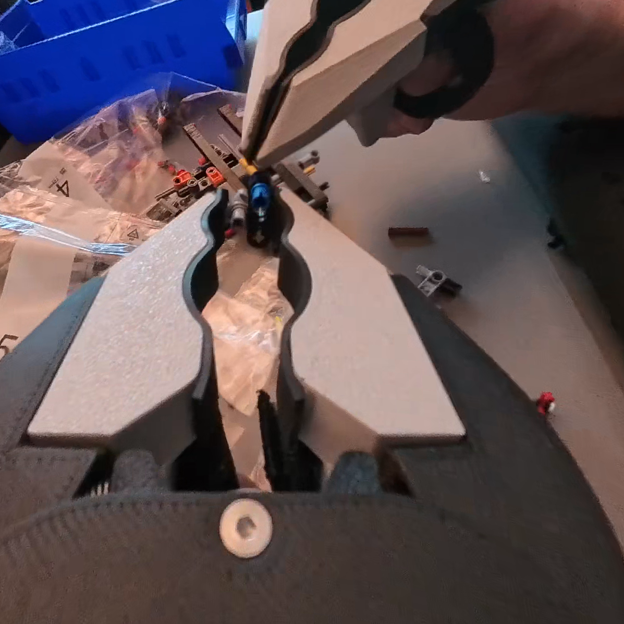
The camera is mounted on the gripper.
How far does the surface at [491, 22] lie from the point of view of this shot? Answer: It's about 17.2 cm away.
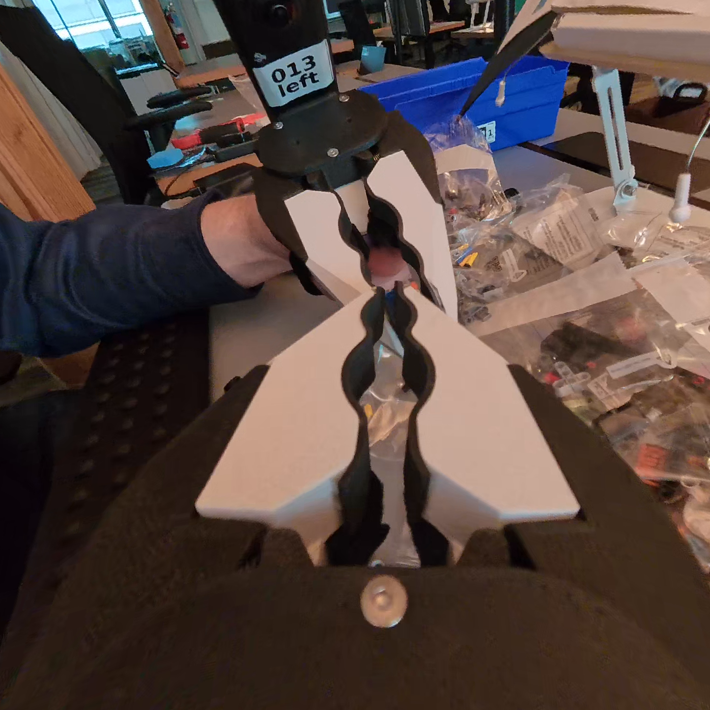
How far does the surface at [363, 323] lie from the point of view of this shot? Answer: It's about 11.1 cm away.
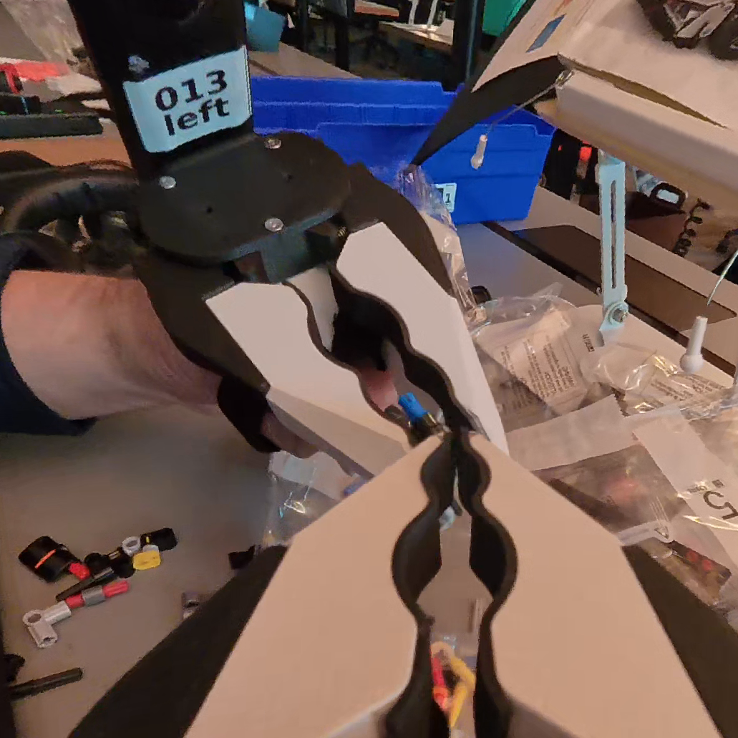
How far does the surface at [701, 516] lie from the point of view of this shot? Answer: It's about 26.8 cm away.
